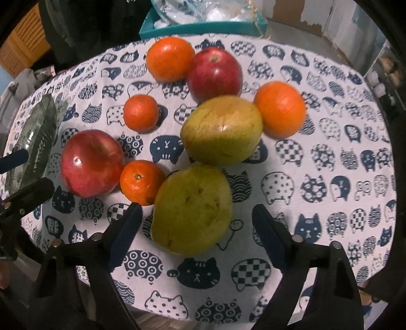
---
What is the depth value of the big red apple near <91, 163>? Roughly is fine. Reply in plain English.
The big red apple near <91, 163> appears at a camera distance of 11 centimeters.

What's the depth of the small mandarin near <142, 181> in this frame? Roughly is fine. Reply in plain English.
The scene depth at the small mandarin near <142, 181> is 13 centimeters.

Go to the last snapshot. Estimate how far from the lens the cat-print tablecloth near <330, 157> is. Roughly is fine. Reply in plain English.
The camera is separated from the cat-print tablecloth near <330, 157> by 15 centimeters.

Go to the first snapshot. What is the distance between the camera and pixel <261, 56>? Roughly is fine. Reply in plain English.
The distance from the camera to pixel <261, 56> is 19 centimeters.

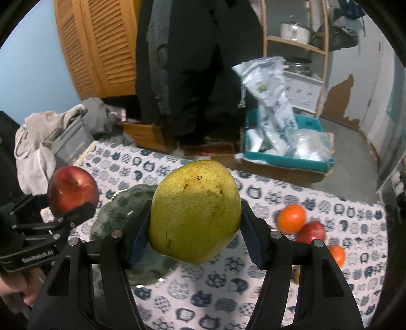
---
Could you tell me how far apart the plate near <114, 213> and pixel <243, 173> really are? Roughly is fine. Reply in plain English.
The actual distance between the plate near <114, 213> and pixel <243, 173> is close to 36 centimeters.

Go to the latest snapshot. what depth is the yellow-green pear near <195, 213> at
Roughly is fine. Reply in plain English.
The distance from the camera to the yellow-green pear near <195, 213> comes out to 8 centimeters.

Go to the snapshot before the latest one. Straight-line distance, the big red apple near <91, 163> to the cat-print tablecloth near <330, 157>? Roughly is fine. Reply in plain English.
The vector from the big red apple near <91, 163> to the cat-print tablecloth near <330, 157> has a length of 27 centimeters.

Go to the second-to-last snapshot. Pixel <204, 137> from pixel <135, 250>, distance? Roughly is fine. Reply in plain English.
Measured in 3D, the distance from pixel <204, 137> to pixel <135, 250> is 13 centimeters.

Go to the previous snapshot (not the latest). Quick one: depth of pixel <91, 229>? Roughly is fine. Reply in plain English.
Looking through the camera, pixel <91, 229> is about 15 centimeters away.

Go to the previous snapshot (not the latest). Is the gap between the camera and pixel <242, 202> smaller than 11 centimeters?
no

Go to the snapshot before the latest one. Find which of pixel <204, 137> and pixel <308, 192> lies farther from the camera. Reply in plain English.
Given pixel <204, 137> and pixel <308, 192>, the farther one from the lens is pixel <308, 192>.

